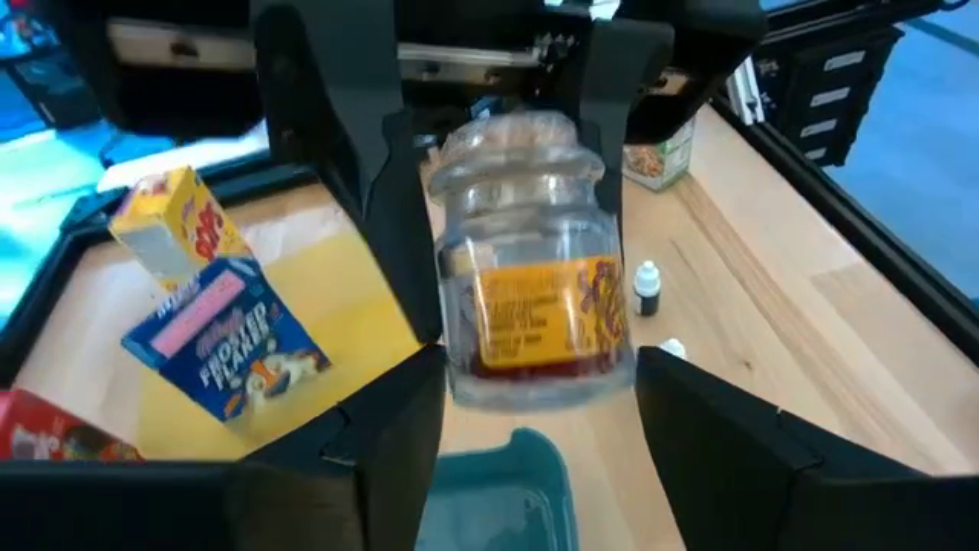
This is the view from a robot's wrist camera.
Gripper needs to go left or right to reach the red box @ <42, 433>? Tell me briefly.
From what I can see, left.
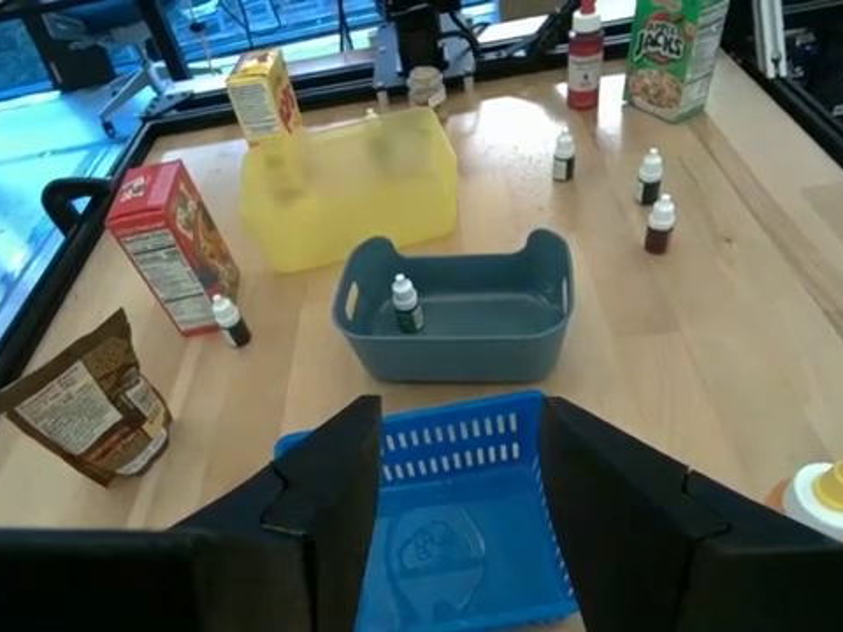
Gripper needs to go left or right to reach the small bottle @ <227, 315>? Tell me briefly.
From what I can see, left.
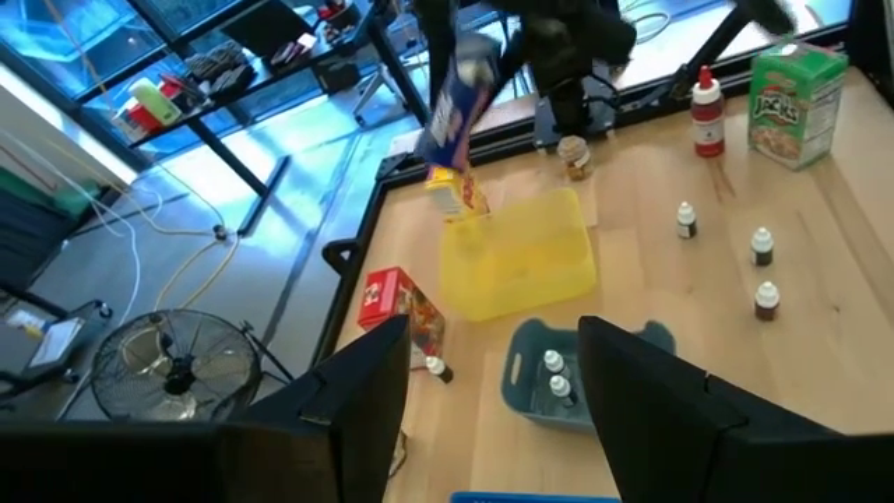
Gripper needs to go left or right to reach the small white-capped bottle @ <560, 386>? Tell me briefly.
From what I can see, right.
